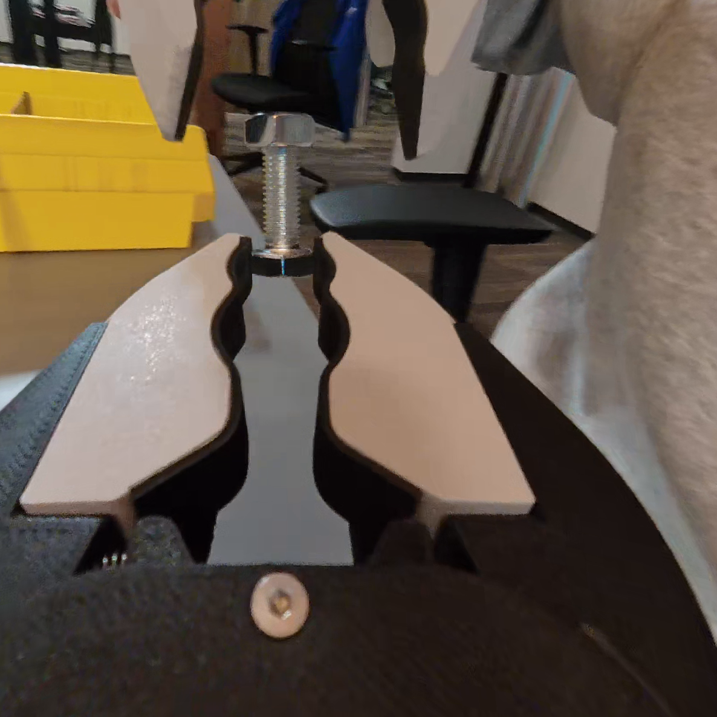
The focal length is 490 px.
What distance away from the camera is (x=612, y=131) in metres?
2.461

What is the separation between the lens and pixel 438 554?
0.073 metres

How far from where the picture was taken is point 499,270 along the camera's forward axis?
223.8cm

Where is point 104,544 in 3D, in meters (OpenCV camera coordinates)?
(-0.032, 0.023, 0.062)

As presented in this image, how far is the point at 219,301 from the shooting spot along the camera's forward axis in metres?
0.096

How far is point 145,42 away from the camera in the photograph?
0.300 ft

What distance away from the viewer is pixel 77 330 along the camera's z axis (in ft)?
0.890

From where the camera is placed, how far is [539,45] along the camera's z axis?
0.990ft

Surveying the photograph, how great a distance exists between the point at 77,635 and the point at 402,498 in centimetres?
4.0

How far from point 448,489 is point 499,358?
0.096 feet

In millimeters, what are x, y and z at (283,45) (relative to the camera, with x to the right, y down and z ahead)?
(-385, -1613, 2231)

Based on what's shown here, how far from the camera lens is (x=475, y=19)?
0.369 ft

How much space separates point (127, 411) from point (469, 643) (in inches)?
2.11

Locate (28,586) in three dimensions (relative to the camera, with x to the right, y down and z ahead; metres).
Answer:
(-0.038, 0.025, 0.056)

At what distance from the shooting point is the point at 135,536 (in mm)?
61
